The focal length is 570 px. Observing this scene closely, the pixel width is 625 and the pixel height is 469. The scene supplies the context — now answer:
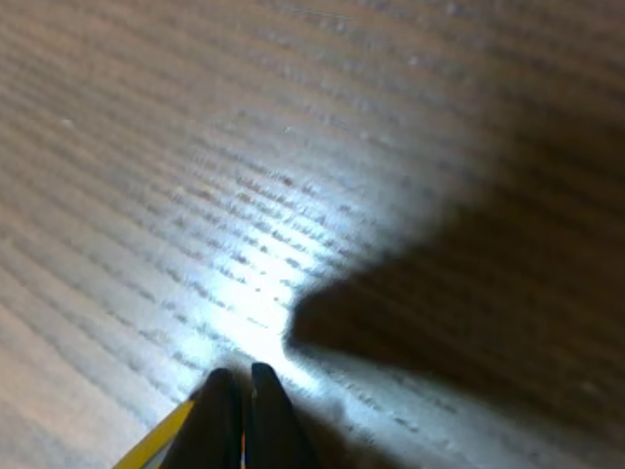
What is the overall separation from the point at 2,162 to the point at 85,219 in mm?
26

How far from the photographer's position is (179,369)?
118 millimetres

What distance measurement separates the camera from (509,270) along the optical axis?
0.096 metres

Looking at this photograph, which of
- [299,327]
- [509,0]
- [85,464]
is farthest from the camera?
[85,464]

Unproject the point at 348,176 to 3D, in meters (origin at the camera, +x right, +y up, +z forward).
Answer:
(0.006, 0.010, 0.099)

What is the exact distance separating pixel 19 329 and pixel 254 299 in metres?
0.064

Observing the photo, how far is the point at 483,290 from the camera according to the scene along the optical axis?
97 mm

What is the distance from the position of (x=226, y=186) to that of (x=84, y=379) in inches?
2.36

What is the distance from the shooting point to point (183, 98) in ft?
0.344

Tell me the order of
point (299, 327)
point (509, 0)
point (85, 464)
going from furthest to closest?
point (85, 464)
point (299, 327)
point (509, 0)

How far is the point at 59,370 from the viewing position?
0.128 m

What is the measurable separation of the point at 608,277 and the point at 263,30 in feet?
0.223

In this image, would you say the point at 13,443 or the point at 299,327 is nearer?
the point at 299,327

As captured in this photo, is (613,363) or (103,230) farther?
(103,230)

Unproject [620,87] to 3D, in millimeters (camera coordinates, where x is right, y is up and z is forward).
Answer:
(43, 21, 86)

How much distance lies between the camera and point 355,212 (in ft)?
0.330

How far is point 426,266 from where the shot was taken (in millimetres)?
99

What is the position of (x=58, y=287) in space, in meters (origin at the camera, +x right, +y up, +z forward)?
(-0.058, -0.012, 0.123)

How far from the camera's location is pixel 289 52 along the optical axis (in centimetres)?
9.8

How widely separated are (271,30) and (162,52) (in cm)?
2.3

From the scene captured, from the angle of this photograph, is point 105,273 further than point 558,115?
Yes

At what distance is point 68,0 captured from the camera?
107 millimetres
